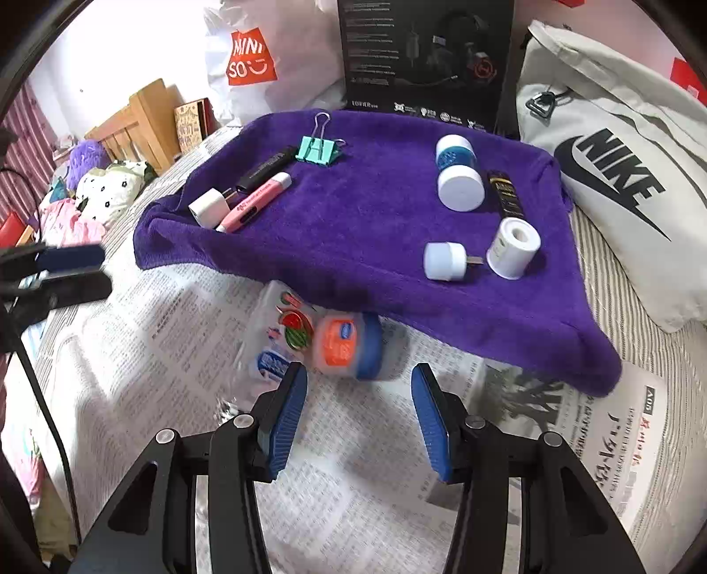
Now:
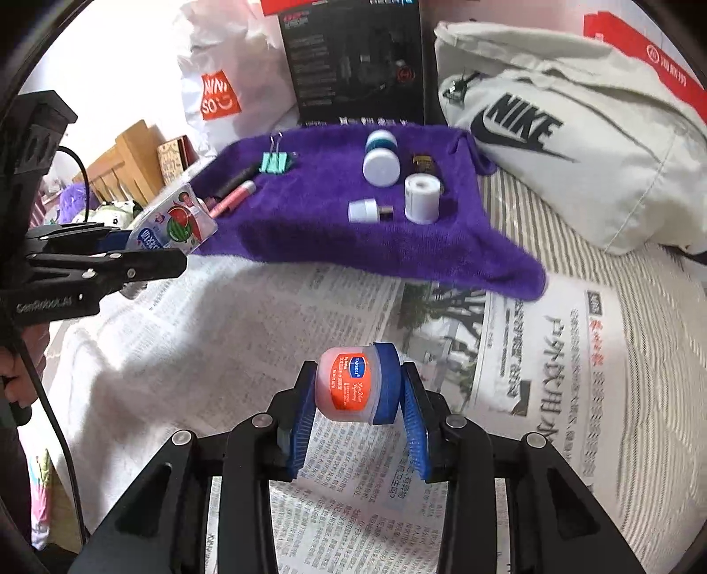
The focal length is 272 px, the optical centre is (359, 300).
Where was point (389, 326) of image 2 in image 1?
hidden
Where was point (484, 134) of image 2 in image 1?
[570, 166]
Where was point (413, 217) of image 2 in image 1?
[499, 270]
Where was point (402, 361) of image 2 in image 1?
hidden
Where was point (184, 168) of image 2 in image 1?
[203, 136]
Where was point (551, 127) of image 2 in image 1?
[651, 189]
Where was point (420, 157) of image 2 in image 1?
[500, 179]
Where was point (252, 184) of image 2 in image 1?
[287, 177]
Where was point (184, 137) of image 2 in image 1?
[206, 100]
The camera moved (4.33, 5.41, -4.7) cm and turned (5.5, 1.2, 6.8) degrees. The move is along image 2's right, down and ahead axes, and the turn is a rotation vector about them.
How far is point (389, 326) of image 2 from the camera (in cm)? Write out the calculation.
Match in image 1: hidden, so can't triangulate
Estimated depth ≈ 16.8 cm
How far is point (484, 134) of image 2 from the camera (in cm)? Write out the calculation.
Match in image 1: (570, 166)
Lens distortion: too large to triangulate
Estimated depth ≈ 24.5 cm
